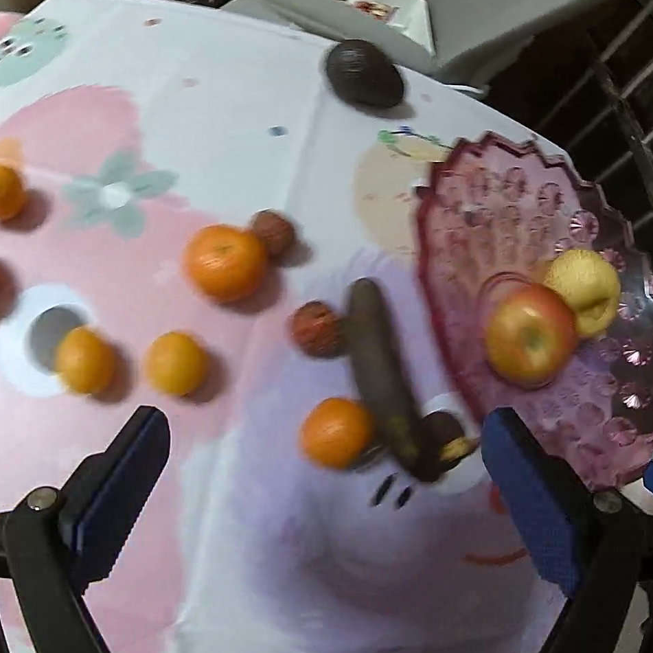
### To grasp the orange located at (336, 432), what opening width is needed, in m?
0.034

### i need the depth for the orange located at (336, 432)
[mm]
205

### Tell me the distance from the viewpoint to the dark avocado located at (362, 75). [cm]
32.3

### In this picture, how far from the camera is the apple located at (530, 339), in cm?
24.5

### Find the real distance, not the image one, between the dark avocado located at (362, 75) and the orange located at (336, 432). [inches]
11.1

